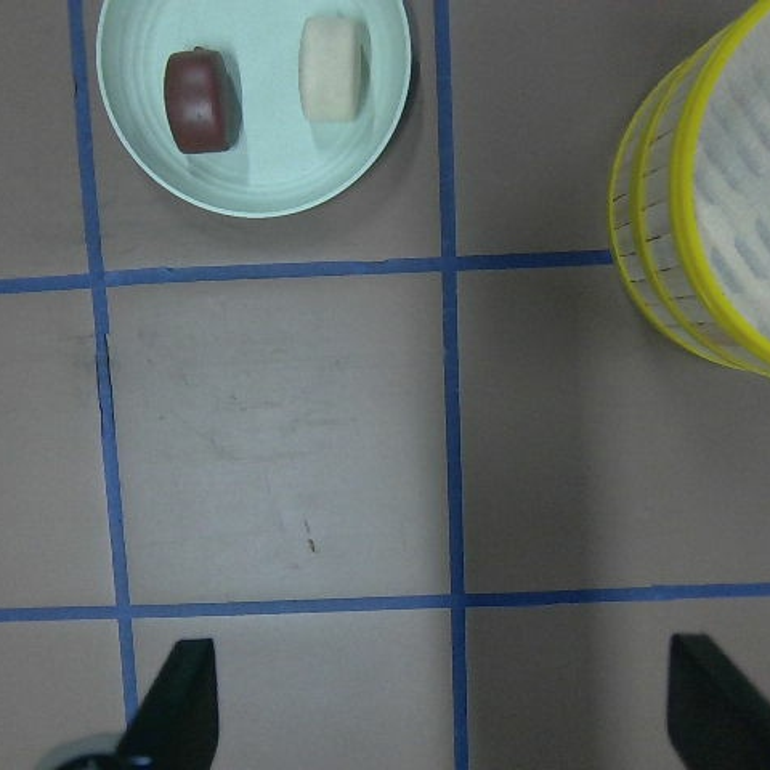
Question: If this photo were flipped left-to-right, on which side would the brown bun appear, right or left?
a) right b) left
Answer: a

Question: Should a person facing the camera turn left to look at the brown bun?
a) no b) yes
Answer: a

